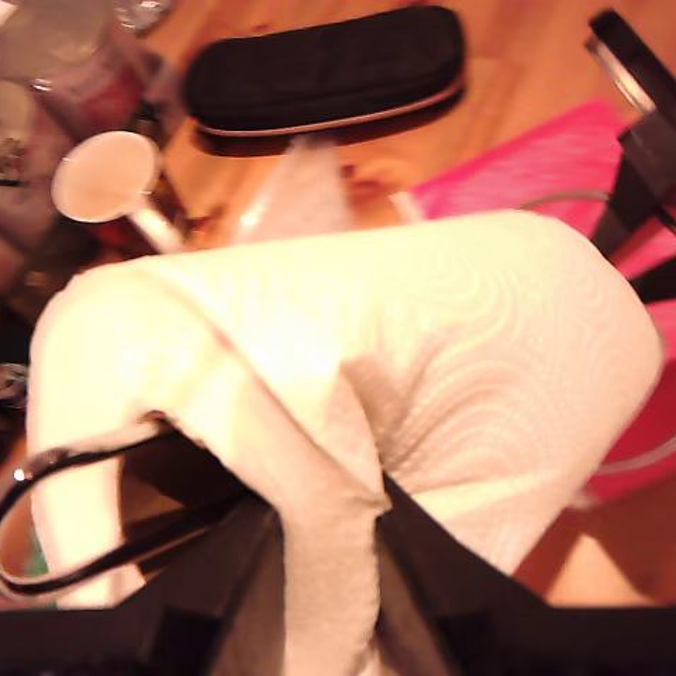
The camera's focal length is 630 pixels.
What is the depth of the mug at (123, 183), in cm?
46.6
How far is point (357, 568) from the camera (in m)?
0.104
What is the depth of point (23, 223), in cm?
50.1
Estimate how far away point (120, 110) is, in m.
0.526
